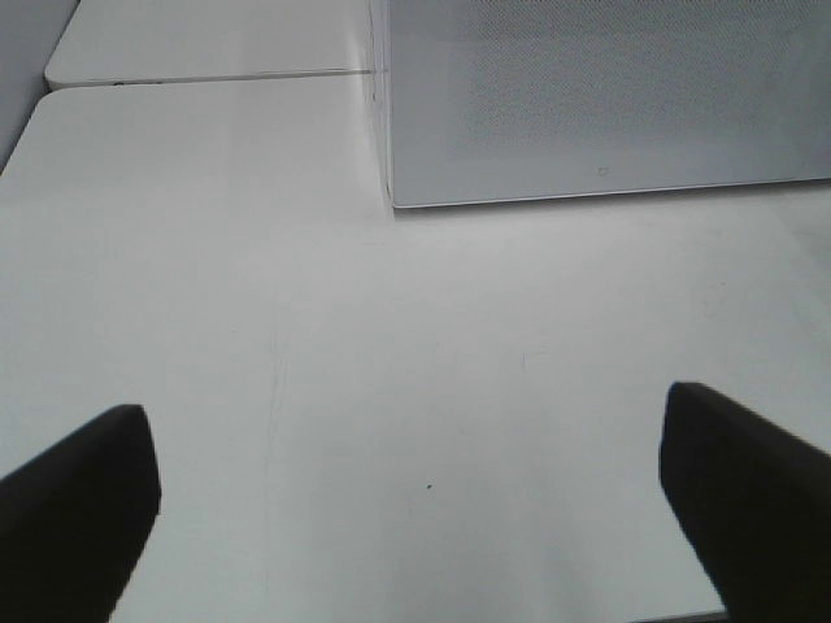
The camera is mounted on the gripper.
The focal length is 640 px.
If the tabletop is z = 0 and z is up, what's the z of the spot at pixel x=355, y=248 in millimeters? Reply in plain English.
It's 0 mm up.
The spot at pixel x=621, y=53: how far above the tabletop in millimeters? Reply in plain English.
Its height is 139 mm.
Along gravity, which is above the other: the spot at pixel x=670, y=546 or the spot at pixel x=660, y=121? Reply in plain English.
It's the spot at pixel x=660, y=121.
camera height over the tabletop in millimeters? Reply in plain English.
It's 365 mm up.
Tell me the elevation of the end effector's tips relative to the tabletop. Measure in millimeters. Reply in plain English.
The tips are 253 mm up.
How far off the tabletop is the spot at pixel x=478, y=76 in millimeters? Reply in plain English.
It's 130 mm up.
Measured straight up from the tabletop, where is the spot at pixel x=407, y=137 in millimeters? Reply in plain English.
It's 85 mm up.
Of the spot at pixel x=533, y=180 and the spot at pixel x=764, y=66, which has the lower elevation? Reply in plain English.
The spot at pixel x=533, y=180 is lower.
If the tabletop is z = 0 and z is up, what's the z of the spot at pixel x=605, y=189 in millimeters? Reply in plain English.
It's 16 mm up.
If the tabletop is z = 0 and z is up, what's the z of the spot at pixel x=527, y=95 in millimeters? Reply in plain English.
Its height is 112 mm.
